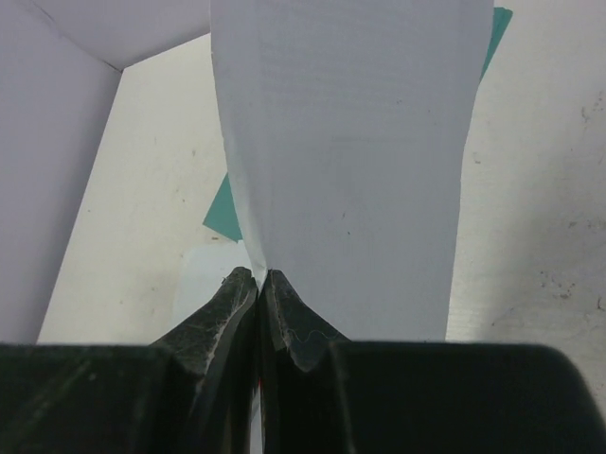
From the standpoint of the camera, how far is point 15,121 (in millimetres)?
686

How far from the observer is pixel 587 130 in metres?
0.33

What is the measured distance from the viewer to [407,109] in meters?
0.17

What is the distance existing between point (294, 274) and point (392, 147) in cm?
6.4

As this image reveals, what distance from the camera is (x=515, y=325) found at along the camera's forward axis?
30.9cm

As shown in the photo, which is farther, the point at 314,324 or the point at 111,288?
the point at 111,288

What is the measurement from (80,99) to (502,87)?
75.5cm

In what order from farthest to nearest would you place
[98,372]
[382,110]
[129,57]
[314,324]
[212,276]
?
[129,57] → [212,276] → [382,110] → [314,324] → [98,372]

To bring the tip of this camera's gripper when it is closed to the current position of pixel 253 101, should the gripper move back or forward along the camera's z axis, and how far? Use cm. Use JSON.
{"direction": "back", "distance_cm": 2.1}

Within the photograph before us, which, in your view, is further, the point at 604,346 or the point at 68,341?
the point at 68,341

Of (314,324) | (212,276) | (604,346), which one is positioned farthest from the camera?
(212,276)

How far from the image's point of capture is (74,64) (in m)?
0.77

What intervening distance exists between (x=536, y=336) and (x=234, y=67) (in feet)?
0.93

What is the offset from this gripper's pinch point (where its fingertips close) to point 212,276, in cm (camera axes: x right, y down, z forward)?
(-9.3, 4.2, 34.3)

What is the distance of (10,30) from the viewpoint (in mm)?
675

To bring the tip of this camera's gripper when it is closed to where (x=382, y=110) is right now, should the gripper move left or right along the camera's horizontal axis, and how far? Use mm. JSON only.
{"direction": "right", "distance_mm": 46}

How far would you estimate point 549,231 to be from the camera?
0.32 m

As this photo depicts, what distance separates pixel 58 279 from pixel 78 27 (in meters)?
0.47

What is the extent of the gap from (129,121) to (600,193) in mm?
715

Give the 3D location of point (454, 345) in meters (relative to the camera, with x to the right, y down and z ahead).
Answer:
(0.013, 0.010, 0.036)

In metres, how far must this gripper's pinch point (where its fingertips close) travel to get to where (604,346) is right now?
0.25

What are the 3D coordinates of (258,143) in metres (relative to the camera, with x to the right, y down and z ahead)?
(-0.014, -0.026, 0.129)

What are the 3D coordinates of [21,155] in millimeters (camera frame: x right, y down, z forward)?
(-510, -130, 695)

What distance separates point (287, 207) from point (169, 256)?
1.489ft

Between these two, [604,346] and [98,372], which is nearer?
[98,372]

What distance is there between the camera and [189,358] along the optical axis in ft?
0.22

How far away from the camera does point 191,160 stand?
590 millimetres
